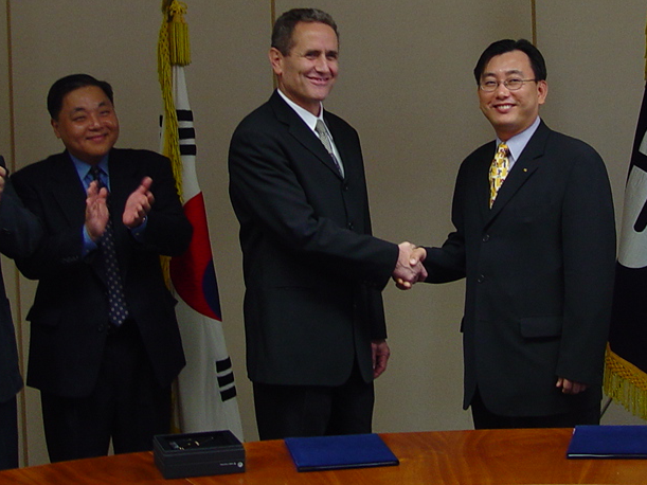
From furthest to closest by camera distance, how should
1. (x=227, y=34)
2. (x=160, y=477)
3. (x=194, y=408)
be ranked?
(x=227, y=34) → (x=194, y=408) → (x=160, y=477)

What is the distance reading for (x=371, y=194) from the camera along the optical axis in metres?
4.49

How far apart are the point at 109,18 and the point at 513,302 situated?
7.81ft

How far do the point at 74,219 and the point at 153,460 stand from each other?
1119 millimetres

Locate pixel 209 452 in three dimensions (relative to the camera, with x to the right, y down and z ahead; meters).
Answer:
(-0.21, 0.40, 2.12)

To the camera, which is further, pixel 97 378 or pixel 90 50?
pixel 90 50

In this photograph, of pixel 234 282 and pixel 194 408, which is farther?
pixel 234 282

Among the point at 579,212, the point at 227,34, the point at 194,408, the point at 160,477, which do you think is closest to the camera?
the point at 160,477

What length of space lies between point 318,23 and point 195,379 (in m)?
1.24

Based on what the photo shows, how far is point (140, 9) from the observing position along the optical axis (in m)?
4.42

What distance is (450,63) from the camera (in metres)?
4.45

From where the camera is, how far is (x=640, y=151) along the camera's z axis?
12.1 ft

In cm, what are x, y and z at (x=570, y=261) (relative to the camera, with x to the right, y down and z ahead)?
(63, 5, 275)

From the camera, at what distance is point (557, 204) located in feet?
9.15

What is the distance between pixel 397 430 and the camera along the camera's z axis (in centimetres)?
465

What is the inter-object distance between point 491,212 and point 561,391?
49 centimetres

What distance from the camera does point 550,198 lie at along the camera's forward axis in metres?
2.79

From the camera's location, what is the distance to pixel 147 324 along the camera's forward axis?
3.16 m

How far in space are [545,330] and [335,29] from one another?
0.98m

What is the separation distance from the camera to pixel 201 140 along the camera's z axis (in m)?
4.43

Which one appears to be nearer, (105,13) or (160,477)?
(160,477)

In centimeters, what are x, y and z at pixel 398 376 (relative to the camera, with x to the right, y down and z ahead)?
(31, 55, 454)

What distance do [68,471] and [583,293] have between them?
130cm
